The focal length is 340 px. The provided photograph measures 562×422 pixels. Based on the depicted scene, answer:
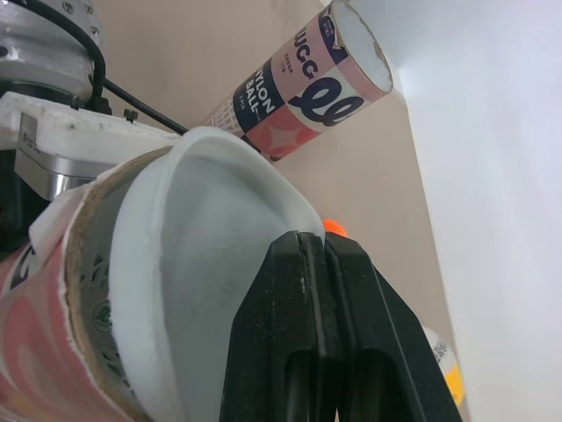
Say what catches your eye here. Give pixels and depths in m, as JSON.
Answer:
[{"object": "white lid", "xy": [205, 228], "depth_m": 0.094}]

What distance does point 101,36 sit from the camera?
188 mm

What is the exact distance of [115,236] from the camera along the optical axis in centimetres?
6.2

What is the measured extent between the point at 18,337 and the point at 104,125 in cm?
6.8

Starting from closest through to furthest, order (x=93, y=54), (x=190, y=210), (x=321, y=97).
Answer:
(x=190, y=210) < (x=93, y=54) < (x=321, y=97)

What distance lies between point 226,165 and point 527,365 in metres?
0.558

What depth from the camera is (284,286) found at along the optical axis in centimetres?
6.5

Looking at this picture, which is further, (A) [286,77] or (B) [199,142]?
(A) [286,77]

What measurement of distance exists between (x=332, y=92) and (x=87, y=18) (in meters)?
0.143

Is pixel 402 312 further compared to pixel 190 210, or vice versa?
pixel 190 210

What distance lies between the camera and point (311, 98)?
230 millimetres

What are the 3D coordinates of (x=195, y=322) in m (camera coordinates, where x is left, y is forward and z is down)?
(0.022, 0.087, 0.028)

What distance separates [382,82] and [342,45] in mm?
42

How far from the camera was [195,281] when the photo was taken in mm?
90

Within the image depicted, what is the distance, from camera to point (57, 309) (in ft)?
0.198

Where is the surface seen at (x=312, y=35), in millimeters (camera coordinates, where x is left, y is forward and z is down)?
(-19, 219, -111)

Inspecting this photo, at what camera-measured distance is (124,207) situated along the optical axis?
0.213ft

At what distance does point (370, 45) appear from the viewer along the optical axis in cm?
24.6
